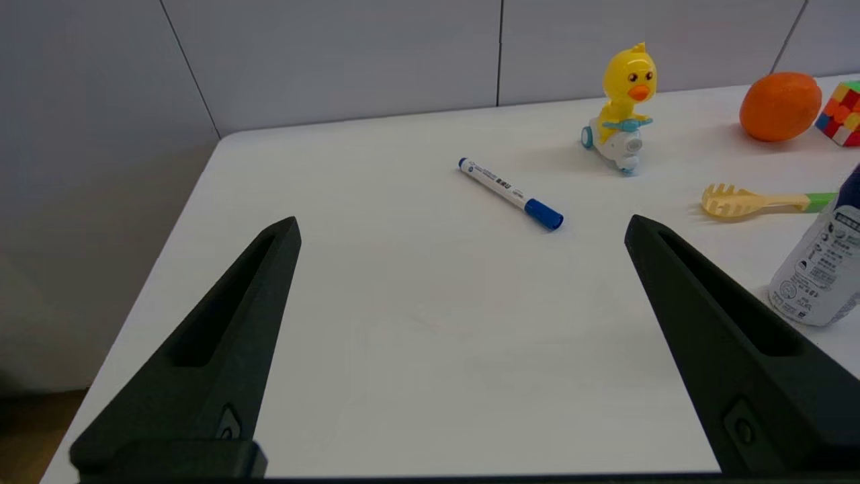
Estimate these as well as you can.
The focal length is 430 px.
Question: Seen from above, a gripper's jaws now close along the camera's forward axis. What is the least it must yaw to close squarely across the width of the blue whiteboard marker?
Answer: about 53 degrees

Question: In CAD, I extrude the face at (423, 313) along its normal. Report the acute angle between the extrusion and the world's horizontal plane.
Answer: about 90 degrees

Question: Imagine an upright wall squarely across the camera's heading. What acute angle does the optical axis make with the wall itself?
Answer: about 48 degrees

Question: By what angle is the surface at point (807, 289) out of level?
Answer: about 87 degrees

